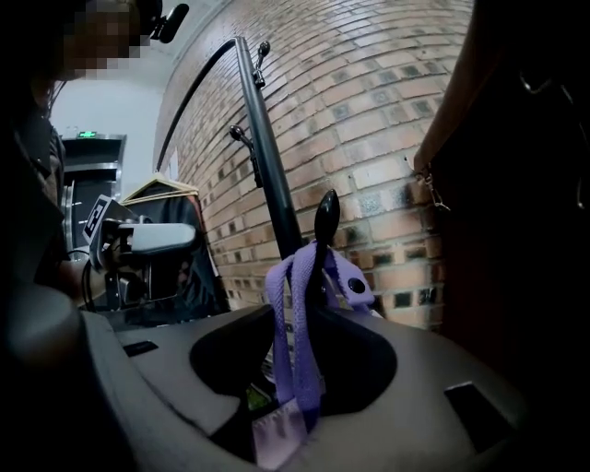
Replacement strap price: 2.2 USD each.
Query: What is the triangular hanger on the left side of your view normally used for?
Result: It is normally used for hanging up clothes.
Query: What's the z-distance of the black peg at <325, 213> from the camera? (Unit: centimetres)
Result: 11.3 cm
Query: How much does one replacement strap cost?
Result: One replacement strap costs 2.2 USD.
Query: In terms of distance from the camera, by what margin does the surface at <388, 213> exceed the rack at <267, 157>? (Unit: centimetres)
Result: 14.7 cm
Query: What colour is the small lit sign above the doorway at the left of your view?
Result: The small lit sign is green.
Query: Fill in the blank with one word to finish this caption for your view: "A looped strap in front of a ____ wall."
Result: Brick
